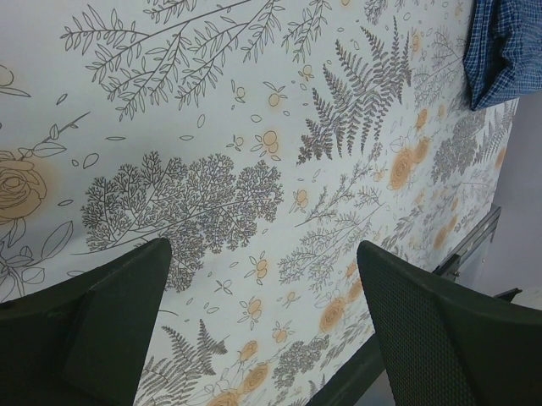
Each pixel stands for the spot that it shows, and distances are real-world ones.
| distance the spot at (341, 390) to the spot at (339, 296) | 179 mm. |
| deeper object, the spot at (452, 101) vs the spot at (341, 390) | The spot at (341, 390). |
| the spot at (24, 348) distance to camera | 61 mm. |
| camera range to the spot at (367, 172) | 309 mm. |
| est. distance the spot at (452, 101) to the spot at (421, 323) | 375 mm. |
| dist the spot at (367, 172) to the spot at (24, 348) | 291 mm. |
